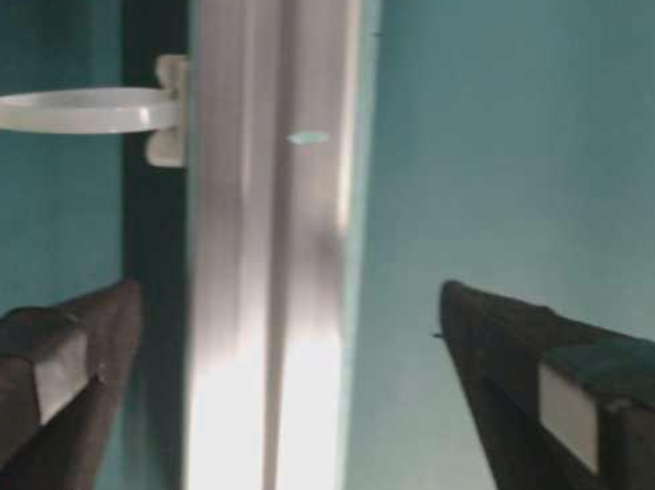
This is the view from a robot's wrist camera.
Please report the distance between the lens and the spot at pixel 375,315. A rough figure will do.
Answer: 22 centimeters
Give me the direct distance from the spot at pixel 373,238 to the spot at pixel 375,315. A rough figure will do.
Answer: 2 centimeters
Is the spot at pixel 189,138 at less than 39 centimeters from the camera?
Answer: yes
